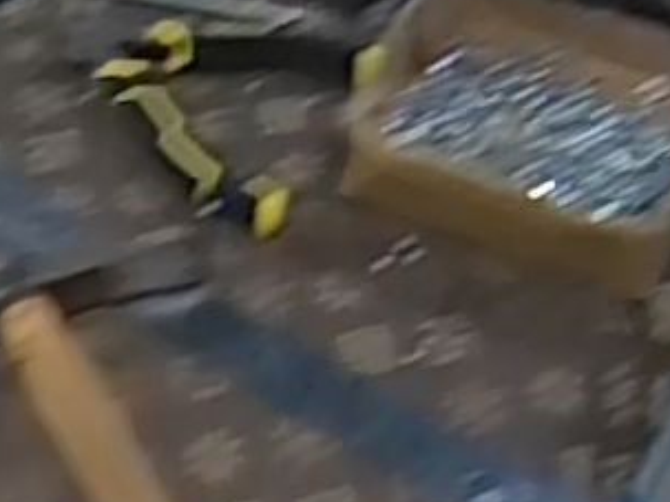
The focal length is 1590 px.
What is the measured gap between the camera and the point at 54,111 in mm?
666

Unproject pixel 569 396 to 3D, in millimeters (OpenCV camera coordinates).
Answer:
(85, 53, 573)

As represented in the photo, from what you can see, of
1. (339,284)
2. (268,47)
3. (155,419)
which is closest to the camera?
(155,419)

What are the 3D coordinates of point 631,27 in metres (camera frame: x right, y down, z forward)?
(0.132, -0.100, 0.712)

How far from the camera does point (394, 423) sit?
563mm

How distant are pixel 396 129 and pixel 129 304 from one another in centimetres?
14.1

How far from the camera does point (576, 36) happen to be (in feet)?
2.290

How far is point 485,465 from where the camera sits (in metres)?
0.547

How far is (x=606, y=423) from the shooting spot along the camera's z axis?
0.579 metres

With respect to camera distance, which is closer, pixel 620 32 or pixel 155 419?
pixel 155 419

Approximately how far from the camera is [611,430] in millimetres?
594

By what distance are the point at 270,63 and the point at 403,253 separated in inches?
4.97

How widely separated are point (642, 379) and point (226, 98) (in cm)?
21.8

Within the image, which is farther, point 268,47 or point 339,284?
point 268,47

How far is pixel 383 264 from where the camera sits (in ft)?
2.028

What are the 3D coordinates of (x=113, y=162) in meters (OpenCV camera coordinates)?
(-0.090, -0.036, 0.647)

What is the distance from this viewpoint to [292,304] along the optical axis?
597 mm

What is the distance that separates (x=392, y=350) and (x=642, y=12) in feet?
0.799

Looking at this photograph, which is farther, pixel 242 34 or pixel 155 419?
pixel 242 34

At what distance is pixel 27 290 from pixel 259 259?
0.092m

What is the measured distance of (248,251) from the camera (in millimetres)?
614

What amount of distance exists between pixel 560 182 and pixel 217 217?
0.140m

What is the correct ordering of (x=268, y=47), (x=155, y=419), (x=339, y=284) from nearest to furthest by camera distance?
(x=155, y=419), (x=339, y=284), (x=268, y=47)
